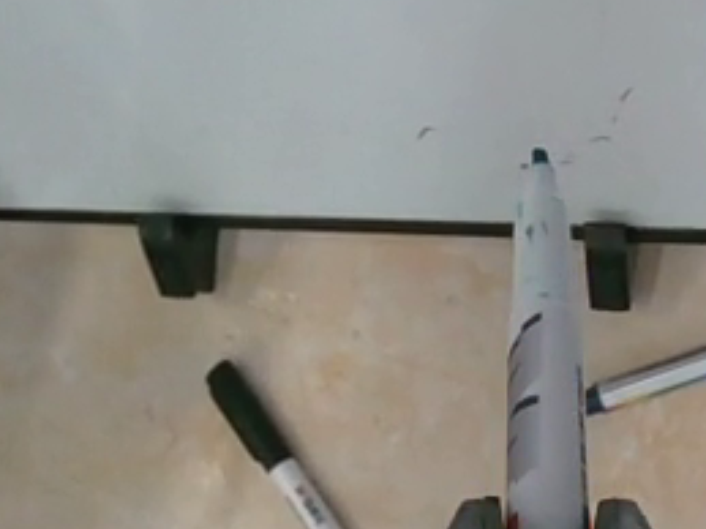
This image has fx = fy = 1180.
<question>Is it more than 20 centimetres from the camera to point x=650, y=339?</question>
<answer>Yep</answer>
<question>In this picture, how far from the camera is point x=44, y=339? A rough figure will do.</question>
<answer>47 centimetres</answer>
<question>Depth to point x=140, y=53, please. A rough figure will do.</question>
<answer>38 centimetres</answer>
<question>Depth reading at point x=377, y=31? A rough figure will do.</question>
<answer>35 centimetres</answer>
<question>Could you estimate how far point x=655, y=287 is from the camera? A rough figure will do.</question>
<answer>38 centimetres</answer>
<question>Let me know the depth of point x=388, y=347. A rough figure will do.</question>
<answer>41 centimetres</answer>
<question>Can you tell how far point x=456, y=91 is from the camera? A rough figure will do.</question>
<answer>35 centimetres</answer>
